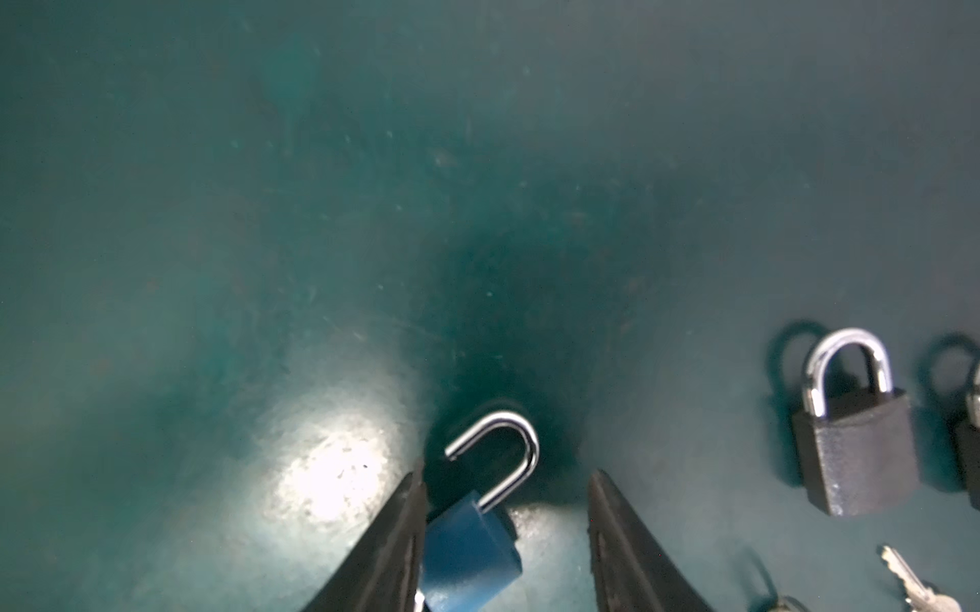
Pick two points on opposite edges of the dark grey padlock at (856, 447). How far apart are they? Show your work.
Physical size ≈ 5.2 cm
Edge pixels: (835, 330), (869, 512)
Apparent size = √((869 − 835)² + (512 − 330)²) = 185 px
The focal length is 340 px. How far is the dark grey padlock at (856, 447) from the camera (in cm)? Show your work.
Depth = focal length × physical size ÷ apparent size = 340 × 5.2 ÷ 185 = 9.6 cm
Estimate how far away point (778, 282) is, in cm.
10.6
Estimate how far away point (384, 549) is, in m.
0.072
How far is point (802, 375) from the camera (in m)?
0.109
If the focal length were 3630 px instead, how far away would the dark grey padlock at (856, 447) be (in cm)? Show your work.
Depth = focal length × physical size ÷ apparent size = 3630 × 5.2 ÷ 185 = 102.0 cm
